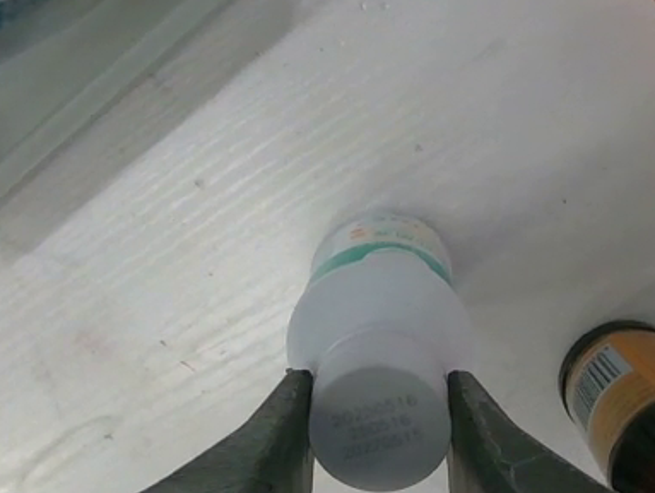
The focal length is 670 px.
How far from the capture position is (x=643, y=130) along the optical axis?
0.21m

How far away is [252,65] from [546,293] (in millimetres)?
123

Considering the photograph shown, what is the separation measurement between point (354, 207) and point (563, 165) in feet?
0.23

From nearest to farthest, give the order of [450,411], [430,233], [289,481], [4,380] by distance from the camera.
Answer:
1. [289,481]
2. [450,411]
3. [430,233]
4. [4,380]

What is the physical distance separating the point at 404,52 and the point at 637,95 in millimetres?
75

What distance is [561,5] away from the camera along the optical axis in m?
0.20

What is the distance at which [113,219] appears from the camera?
23.4 cm

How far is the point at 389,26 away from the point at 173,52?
6.8cm

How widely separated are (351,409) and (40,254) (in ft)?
0.50

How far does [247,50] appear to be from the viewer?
217mm

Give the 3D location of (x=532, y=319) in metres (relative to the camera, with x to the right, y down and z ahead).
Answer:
(0.072, 0.025, 0.228)

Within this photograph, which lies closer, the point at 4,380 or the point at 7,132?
the point at 7,132

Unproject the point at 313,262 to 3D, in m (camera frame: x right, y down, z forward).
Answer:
(-0.004, 0.006, 0.222)

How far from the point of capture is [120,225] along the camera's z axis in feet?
0.77

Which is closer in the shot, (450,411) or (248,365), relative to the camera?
(450,411)

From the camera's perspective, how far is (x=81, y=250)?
23.7cm

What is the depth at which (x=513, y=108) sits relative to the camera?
213mm

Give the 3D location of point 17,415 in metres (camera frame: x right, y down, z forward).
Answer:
(-0.115, 0.063, 0.254)

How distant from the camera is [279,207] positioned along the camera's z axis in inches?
8.95

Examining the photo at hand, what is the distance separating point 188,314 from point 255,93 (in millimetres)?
79

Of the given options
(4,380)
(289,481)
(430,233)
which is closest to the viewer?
(289,481)

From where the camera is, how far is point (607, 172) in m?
0.21
